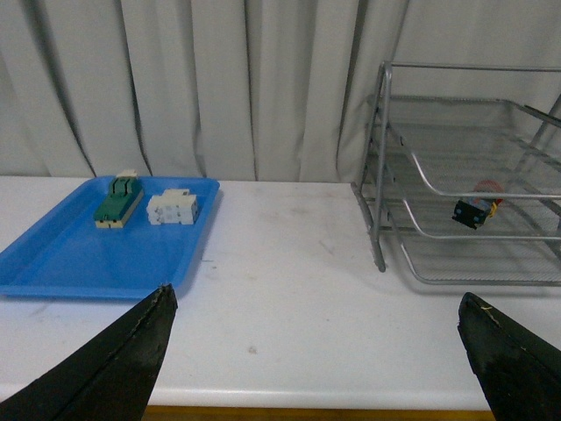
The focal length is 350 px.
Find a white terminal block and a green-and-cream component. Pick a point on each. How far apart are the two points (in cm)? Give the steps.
White terminal block: at (172, 207), depth ≈ 59.0 cm
Green-and-cream component: at (119, 202), depth ≈ 61.1 cm
Gap in the image plane ≈ 10.0 cm
Depth gap = 61.1 − 59.0 = 2.1 cm
Total distance = √(gap in the image plane² + depth gap²) = √(10.0² + 2.1²) = 10.2 cm
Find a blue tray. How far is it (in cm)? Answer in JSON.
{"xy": [52, 262], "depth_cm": 51.1}
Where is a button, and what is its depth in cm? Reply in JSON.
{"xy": [477, 207], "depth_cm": 50.1}
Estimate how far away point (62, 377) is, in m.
0.064
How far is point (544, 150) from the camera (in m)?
0.576
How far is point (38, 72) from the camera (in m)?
0.615
